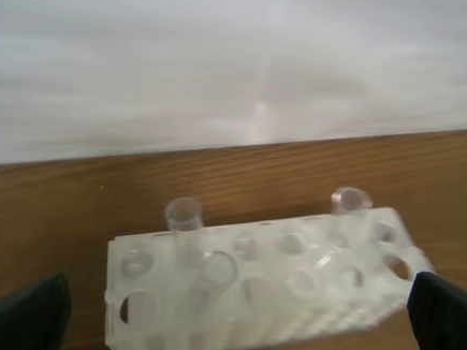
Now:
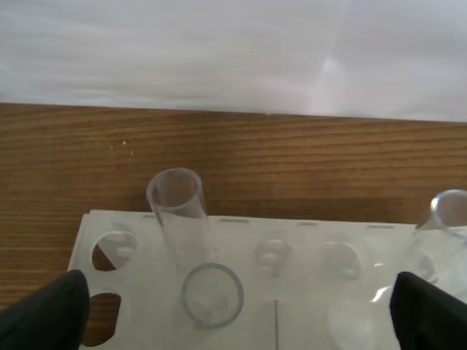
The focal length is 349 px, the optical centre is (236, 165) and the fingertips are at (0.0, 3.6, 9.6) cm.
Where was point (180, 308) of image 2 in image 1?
[192, 290]
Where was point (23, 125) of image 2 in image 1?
[4, 183]
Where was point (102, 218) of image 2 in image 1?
[124, 241]
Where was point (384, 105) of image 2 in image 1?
[304, 131]
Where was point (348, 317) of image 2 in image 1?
[299, 279]
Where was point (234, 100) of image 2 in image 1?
[189, 140]
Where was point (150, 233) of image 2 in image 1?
[161, 246]
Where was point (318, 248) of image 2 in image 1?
[274, 239]
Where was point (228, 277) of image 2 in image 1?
[227, 259]
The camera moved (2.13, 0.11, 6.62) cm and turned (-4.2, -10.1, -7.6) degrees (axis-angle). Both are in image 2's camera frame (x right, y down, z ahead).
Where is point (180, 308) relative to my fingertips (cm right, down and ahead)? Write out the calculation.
In image 1: (192, 290)
Lens distortion: small
With the camera's turn undone = (192, 290) rotated by (4.2, 10.1, 7.6) degrees = (240, 258)
Parallax in x = 240 - 180 = 60 px
Pixels from centre = 240 - 236 = 4 px
Depth = (focal length · move right - pixels from centre · move ahead) / parallax = (349 · 2.13 - 4 · 6.62) / 60 = (743.37 - 26.48) / 60 = 716.89 / 60 = 11.9 cm
Right of the camera = (x - centre x) · depth / focal length = (180 - 236) · 11.9 / 349 = -1.9 cm
Down from the camera = (y - centre y) · depth / focal length = (308 - 165) · 11.9 / 349 = 4.9 cm
From the fingertips = (right, down, depth) - fingertips = (-1.9, 4.9, 11.9) - (0.0, 3.6, 9.6) = (-1.9, 1.3, 2.3) cm
If I closed now, would that point be between the fingertips? no
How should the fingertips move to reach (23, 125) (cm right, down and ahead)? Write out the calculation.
In image 1: (4, 183)
Lens distortion: small
With the camera's turn undone = (4, 183) rotated by (4.2, 10.1, 7.6) degrees = (85, 133)
Parallax in x = 85 - 23 = 62 px
Pixels from centre = 85 - 236 = -151 px
Depth = (focal length · move right - pixels from centre · move ahead) / parallax = (349 · 2.13 - (-151) · 6.62) / 62 = (743.37 - (-999.62)) / 62 = 1742.99 / 62 = 28.1 cm
Right of the camera ≈ -17.4 cm
Down from the camera ≈ -3.3 cm
From the fingertips = (right, down, depth) - fingertips = (-17.4, -3.3, 28.1) - (0.0, 3.6, 9.6) = (-17.4, -6.9, 18.5) cm
If I closed now, would that point be between the fingertips? no
